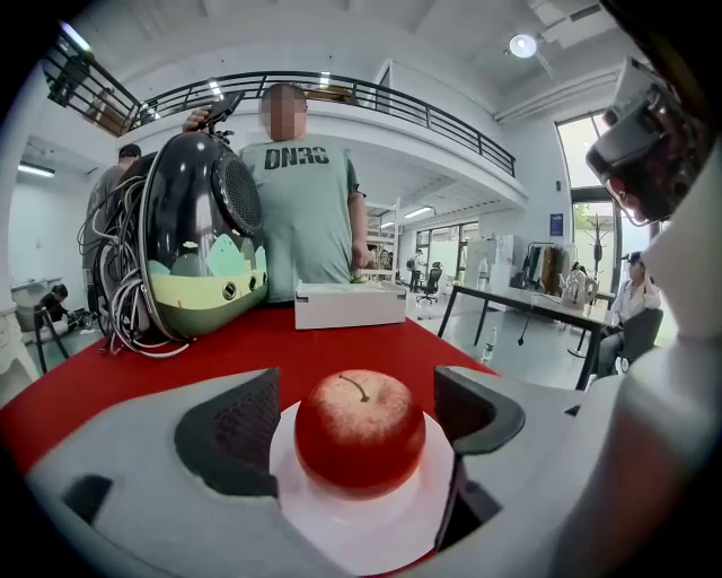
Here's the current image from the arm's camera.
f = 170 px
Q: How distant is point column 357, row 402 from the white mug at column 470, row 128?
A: No white mug in this image
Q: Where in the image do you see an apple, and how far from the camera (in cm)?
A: column 359, row 429, 6.0 centimeters
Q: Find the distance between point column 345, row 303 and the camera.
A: 35.2 centimeters
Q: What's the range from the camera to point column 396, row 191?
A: 355.1 centimeters
